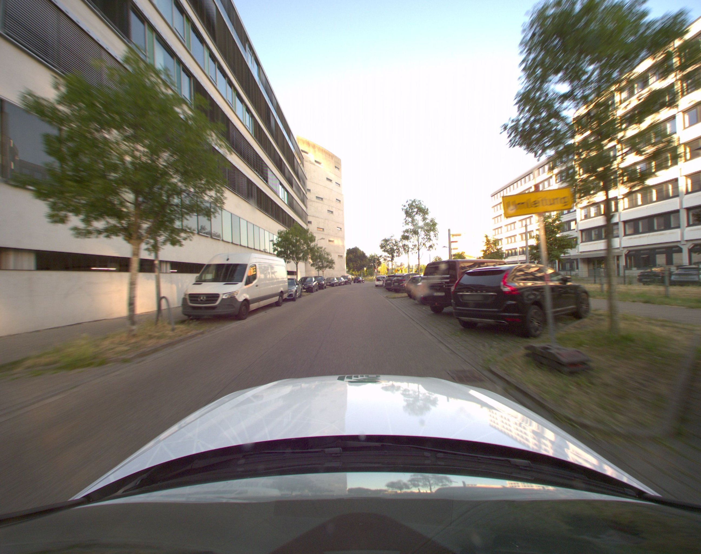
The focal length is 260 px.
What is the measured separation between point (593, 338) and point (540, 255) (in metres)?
31.4

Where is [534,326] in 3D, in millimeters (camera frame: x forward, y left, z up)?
(5908, -4029, -1135)

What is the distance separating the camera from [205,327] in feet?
26.2

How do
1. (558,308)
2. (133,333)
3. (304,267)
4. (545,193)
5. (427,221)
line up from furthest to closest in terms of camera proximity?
(304,267) > (427,221) > (558,308) > (133,333) > (545,193)

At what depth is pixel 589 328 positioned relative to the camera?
509 cm

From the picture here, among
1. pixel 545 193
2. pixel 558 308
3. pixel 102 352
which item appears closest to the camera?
pixel 545 193

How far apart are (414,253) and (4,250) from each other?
61.9ft

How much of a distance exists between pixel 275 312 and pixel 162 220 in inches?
209

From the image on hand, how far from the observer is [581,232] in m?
37.9

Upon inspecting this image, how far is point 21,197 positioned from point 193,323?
560cm

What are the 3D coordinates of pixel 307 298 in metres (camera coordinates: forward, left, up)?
(18.25, 3.33, -1.60)

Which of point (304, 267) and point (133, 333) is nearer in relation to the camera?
point (133, 333)

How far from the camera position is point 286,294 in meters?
14.8

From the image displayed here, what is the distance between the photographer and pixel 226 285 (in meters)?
9.00

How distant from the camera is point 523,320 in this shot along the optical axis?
18.8 feet

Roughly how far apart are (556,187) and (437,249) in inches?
622

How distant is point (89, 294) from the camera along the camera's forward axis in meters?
9.07

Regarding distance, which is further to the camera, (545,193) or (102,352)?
(102,352)

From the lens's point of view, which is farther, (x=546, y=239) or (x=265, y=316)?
(x=546, y=239)

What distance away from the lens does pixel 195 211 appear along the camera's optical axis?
280 inches

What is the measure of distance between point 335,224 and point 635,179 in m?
55.5

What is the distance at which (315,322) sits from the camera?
879cm

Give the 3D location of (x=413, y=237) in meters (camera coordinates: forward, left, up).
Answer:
(18.85, -4.17, 2.70)
